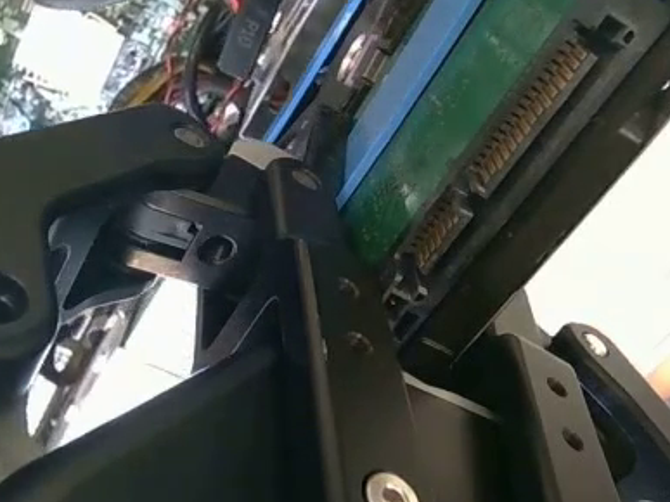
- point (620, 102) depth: 9 cm
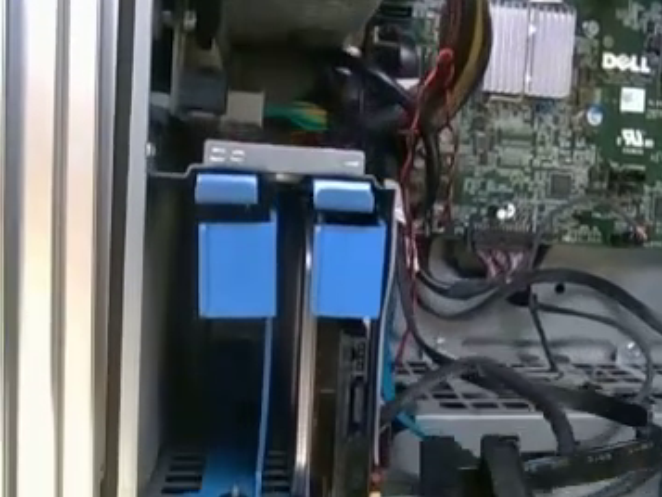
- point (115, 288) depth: 19 cm
